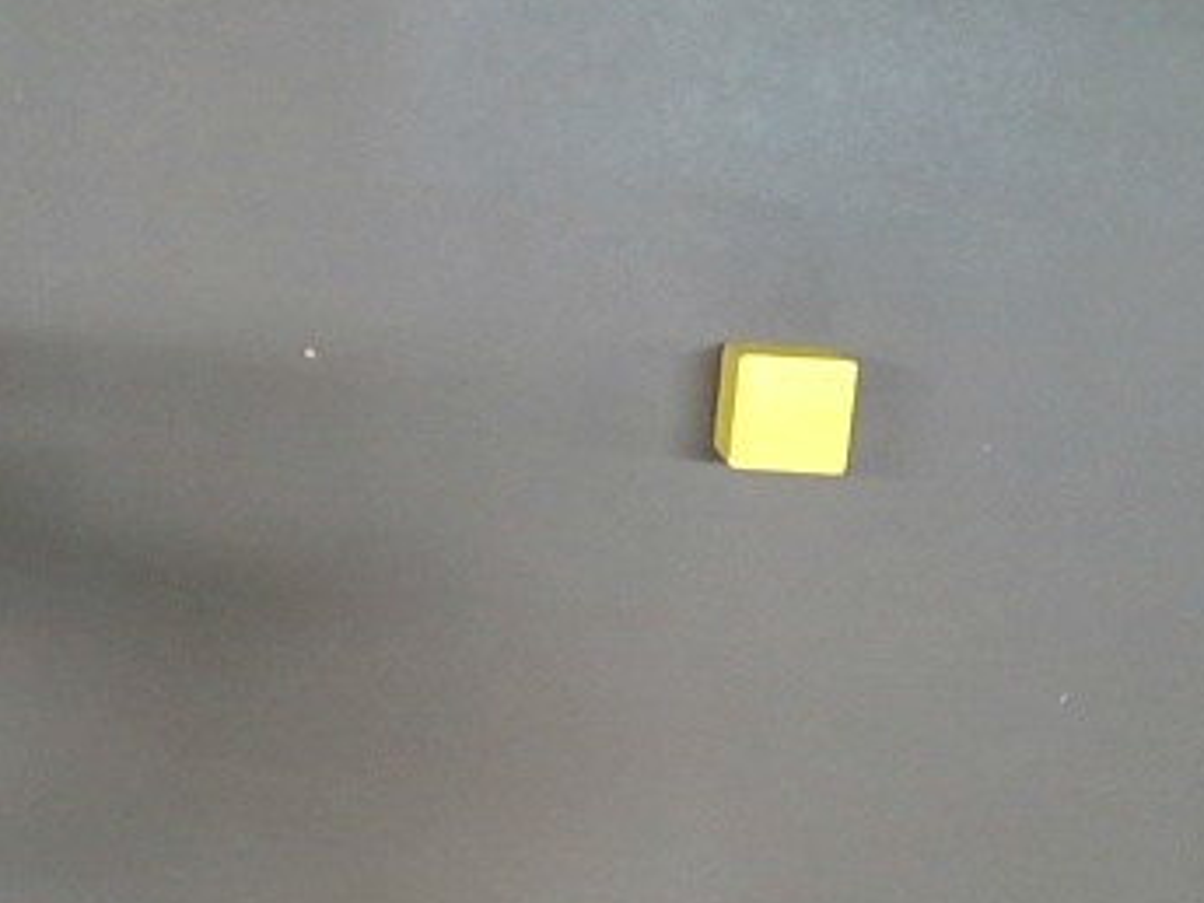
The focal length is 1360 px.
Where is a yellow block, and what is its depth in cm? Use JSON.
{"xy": [785, 407], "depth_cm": 57.2}
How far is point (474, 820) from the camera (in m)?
0.67
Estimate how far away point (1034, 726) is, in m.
0.64
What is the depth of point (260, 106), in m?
0.60
